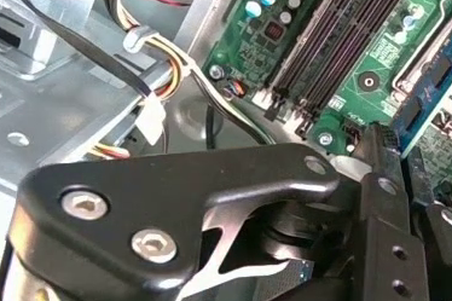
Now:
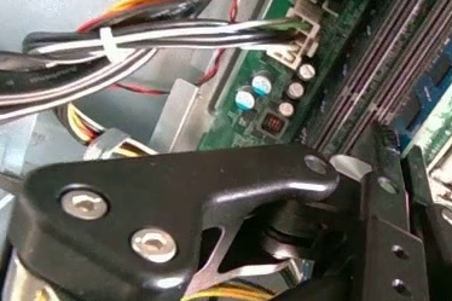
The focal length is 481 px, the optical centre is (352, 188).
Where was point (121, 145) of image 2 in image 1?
[152, 37]
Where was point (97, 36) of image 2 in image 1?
out of view
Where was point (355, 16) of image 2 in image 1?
out of view
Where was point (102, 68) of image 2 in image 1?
out of view
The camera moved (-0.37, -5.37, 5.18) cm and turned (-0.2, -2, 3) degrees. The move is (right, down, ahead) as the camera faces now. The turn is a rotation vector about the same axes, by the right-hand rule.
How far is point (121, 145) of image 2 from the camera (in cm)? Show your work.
In image 1: (152, 37)
Lens distortion: small
Without the rotation = (152, 37) rotated by (0.2, 2, -3) degrees = (164, 47)
Shift in y = 47 - 145 = -98 px
Pixels from centre = 47 - 188 = -141 px
Depth = (focal length · move down - pixels from centre · move ahead) / shift = (481 · (-5.37) - (-141) · 5.18) / (-98) = (-2582.97 - (-730.38)) / (-98) = -1852.59 / (-98) = 18.9 cm
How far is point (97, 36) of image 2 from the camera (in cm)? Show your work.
In image 1: out of view, so can't triangulate
Estimated depth ≈ 13.0 cm
